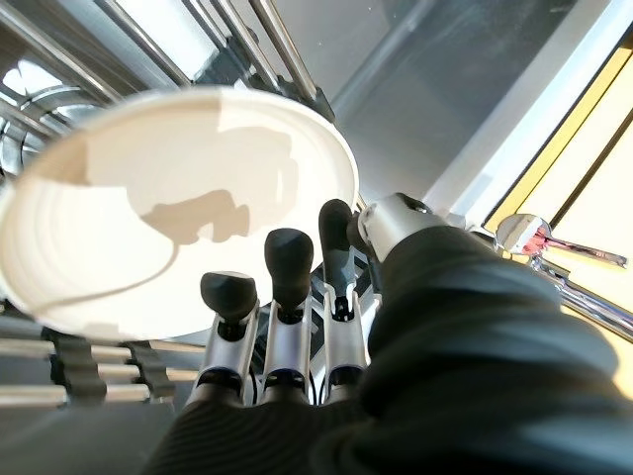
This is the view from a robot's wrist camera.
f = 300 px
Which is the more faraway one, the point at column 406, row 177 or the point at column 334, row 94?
the point at column 334, row 94
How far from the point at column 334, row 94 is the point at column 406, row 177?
191 millimetres
